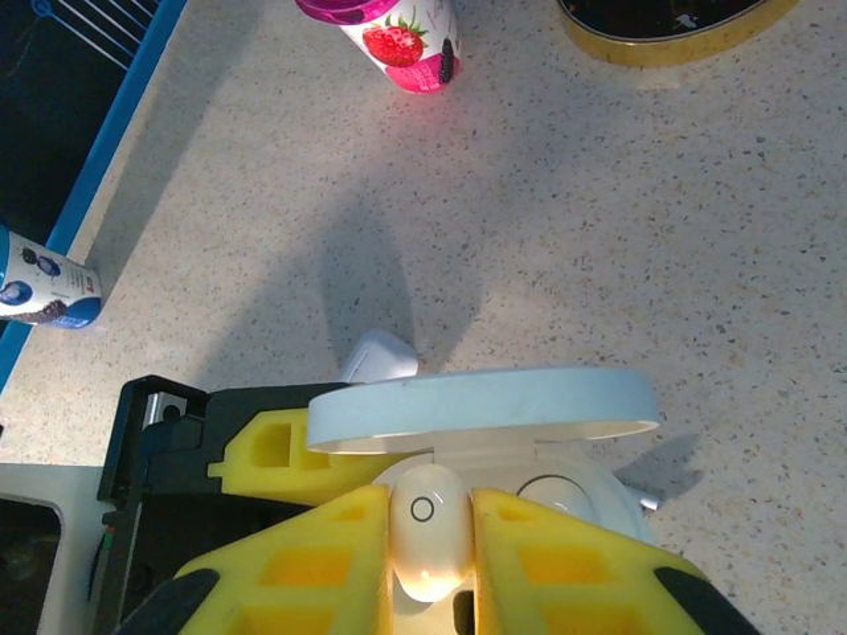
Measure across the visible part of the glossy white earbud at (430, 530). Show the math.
Physical size ≈ 2.3 cm
Edge pixels: (428, 465), (434, 602)
Size in pixels = √((434 - 428)² + (602 - 465)²) = 137 px
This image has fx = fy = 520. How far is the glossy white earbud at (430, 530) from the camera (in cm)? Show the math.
Distance from the camera = focal length × physical size / size in pixels = 520 × 2.3 / 137 = 8.7 cm
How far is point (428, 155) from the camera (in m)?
0.370
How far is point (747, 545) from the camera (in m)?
0.229
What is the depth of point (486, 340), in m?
0.312
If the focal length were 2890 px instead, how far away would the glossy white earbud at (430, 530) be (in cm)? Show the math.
Distance from the camera = focal length × physical size / size in pixels = 2890 × 2.3 / 137 = 48.5 cm
